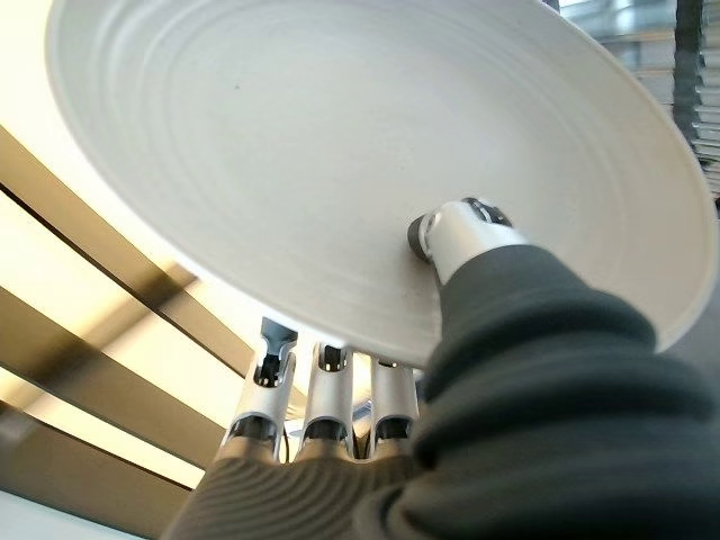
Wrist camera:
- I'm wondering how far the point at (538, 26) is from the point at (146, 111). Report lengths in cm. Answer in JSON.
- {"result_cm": 18.3}
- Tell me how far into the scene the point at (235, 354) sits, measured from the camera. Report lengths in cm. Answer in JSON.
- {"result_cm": 49.7}
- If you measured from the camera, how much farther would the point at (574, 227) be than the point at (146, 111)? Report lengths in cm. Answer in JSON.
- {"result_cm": 3.5}
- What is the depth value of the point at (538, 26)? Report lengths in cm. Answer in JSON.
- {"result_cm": 17.2}
